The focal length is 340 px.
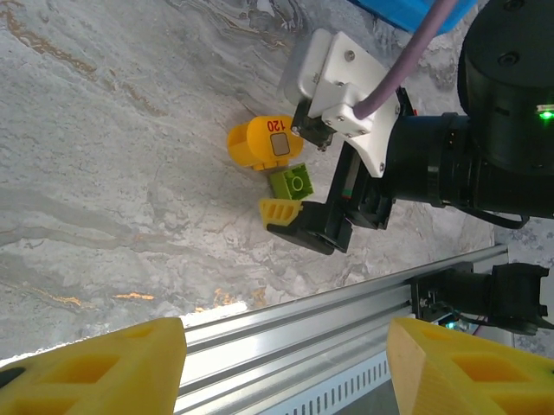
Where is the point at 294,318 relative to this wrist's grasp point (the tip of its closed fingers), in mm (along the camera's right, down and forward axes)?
(12, 74, 242)

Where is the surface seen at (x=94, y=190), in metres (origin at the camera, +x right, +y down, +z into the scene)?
(-0.125, -0.012, 0.226)

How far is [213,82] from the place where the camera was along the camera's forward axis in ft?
0.949

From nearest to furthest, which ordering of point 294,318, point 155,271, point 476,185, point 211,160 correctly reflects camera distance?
point 476,185
point 155,271
point 211,160
point 294,318

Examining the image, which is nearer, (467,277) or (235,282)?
(235,282)

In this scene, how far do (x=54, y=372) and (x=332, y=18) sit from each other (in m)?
0.434

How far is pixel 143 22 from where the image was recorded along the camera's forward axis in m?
0.253

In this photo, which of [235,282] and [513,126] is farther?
[235,282]

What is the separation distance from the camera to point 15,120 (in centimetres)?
20.0

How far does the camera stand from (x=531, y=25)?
0.121 meters

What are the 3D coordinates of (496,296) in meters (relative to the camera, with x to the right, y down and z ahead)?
(0.289, 0.118, 0.451)

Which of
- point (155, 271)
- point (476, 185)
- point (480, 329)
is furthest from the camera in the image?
point (480, 329)

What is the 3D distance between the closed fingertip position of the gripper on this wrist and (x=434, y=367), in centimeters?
4.0

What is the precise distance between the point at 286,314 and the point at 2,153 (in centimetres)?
25.2

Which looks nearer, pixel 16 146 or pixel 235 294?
pixel 16 146

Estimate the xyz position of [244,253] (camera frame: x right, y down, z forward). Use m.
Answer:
(-0.032, 0.040, 0.300)

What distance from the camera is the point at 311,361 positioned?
0.346 meters

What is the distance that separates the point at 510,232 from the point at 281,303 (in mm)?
657

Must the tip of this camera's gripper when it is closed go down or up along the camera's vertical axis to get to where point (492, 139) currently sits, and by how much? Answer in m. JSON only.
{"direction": "up", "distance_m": 0.066}

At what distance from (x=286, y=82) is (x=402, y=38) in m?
0.410

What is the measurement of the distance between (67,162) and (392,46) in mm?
445

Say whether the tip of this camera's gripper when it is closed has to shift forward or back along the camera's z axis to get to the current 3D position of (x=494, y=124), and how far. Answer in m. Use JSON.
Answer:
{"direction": "forward", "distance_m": 0.048}

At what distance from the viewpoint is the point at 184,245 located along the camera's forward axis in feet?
0.871

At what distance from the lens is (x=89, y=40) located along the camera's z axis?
229 mm

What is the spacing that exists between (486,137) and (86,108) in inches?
9.35

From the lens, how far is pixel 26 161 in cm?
20.3

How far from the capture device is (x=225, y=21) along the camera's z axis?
300mm
